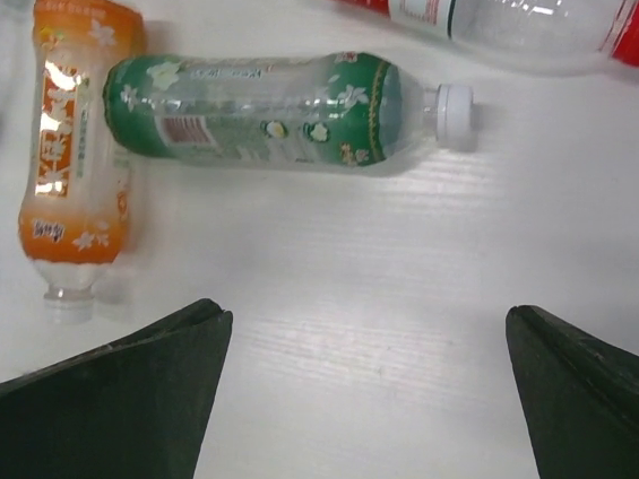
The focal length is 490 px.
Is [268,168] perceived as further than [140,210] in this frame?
No

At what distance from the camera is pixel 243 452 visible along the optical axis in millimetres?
357

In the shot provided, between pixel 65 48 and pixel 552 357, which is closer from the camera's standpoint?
pixel 552 357

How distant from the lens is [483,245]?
292 millimetres

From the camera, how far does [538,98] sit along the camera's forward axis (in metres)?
0.28

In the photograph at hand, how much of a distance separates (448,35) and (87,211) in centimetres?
25.0

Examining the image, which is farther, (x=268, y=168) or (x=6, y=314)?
(x=6, y=314)

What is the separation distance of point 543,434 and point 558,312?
18.7 cm

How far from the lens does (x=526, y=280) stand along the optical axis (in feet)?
0.93

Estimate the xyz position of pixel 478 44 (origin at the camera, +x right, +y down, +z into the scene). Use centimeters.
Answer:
(9.2, -11.3, 27.4)

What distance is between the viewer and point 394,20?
0.916 ft

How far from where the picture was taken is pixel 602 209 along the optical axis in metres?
0.27

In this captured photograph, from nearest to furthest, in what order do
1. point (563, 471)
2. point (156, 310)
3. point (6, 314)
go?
1. point (563, 471)
2. point (156, 310)
3. point (6, 314)

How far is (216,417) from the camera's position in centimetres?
36.3

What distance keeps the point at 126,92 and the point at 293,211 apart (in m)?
0.12

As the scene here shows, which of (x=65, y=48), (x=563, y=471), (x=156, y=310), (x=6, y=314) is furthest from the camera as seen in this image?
(x=6, y=314)

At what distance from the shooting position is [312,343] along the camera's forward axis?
33.4 cm

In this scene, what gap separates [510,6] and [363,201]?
0.460ft

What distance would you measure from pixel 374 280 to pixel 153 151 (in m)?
0.16

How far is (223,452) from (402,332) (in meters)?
0.16

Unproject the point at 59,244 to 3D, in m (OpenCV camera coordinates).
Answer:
(-0.165, 0.003, 0.330)

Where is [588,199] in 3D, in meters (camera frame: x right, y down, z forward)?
(0.157, -0.024, 0.269)

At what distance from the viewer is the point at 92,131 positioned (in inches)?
12.95
